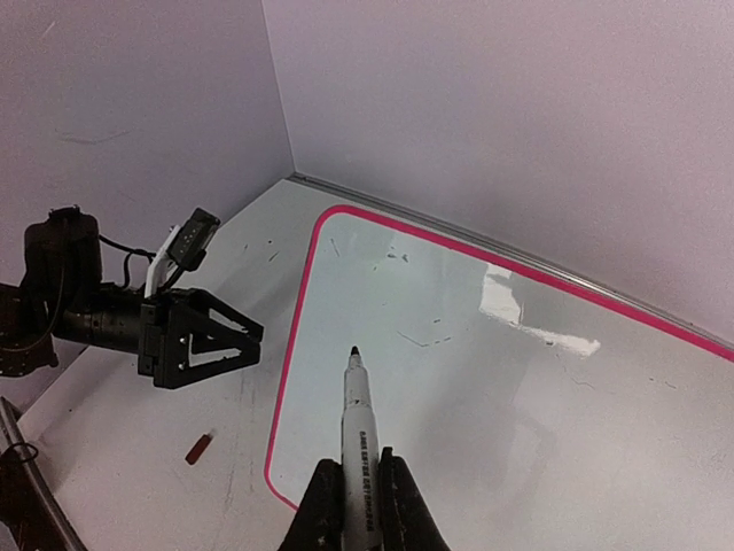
**Question:** depth of the spot at pixel column 15, row 229
(in cm)
**Answer:** 41.0 cm.

**Question:** Guess how far the spot at pixel column 323, row 124 is from the lens. (in cm)
**Answer:** 74.0 cm.

**Question:** Not the pixel distance, the real one: how far is the spot at pixel column 286, row 340 from the spot at pixel column 247, row 396, in cm?
**Answer:** 9.8 cm.

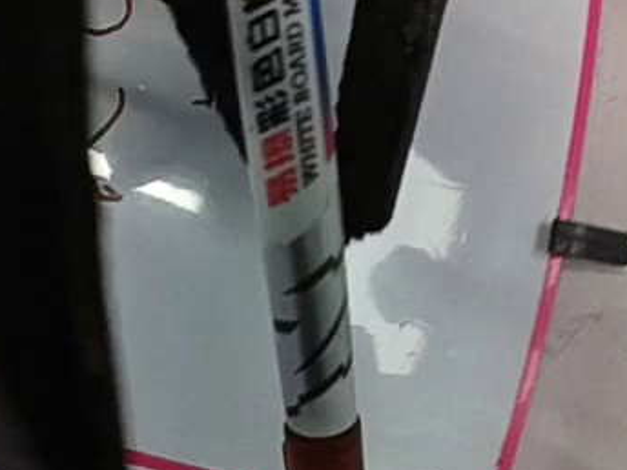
**Question:** depth of the spot at pixel column 478, row 210
(in cm)
**Answer:** 23.2 cm.

**Question:** Guess how far the spot at pixel column 485, row 270 is from the lens. (in cm)
**Answer:** 23.1 cm.

**Question:** Not the pixel distance, the real one: how far is the spot at pixel column 232, row 410 from the spot at pixel column 549, row 423, in cm?
**Answer:** 13.3 cm.

